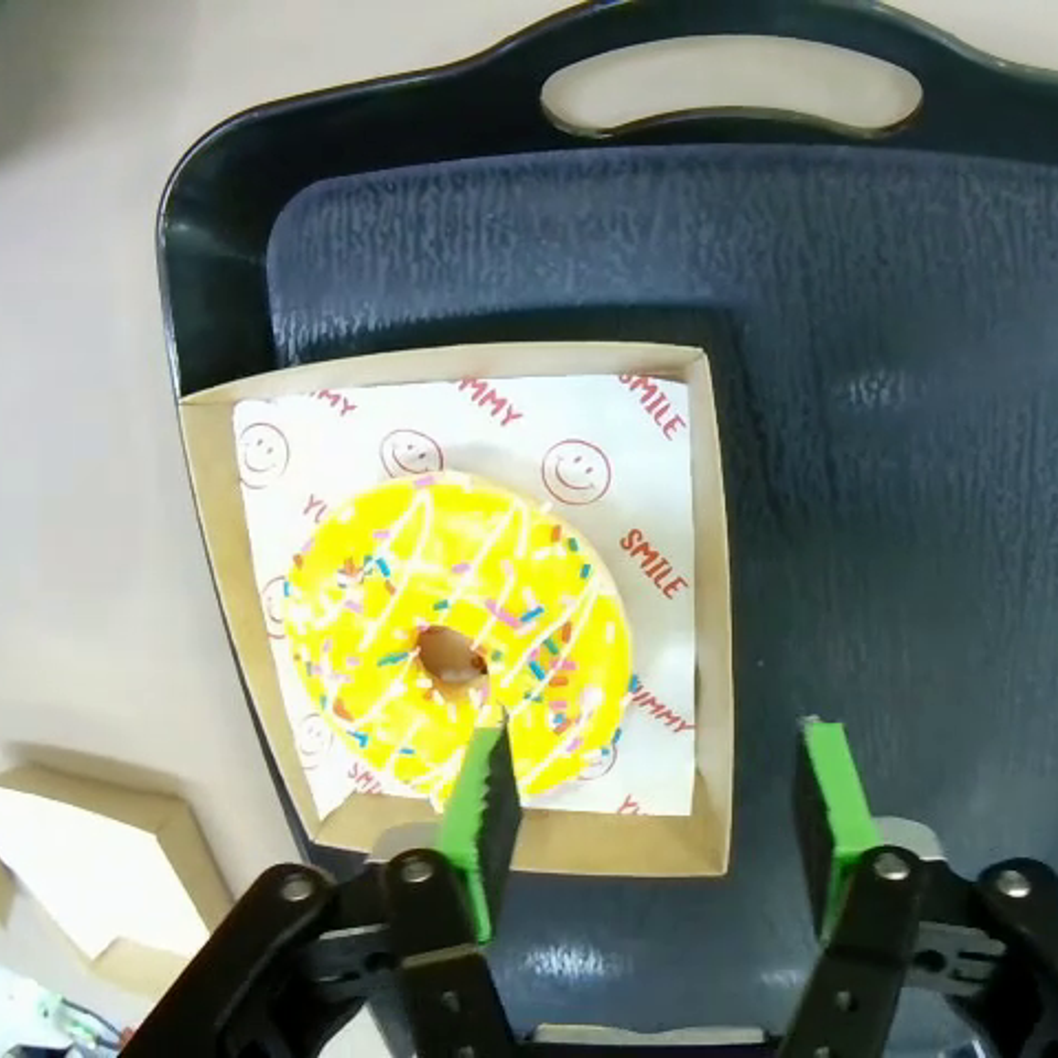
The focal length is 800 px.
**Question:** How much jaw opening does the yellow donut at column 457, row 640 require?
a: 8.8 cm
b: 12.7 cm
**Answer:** a

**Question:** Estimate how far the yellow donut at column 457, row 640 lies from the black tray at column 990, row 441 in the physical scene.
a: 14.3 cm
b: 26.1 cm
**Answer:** a

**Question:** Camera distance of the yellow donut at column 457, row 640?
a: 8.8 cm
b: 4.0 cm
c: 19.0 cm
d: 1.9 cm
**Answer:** c

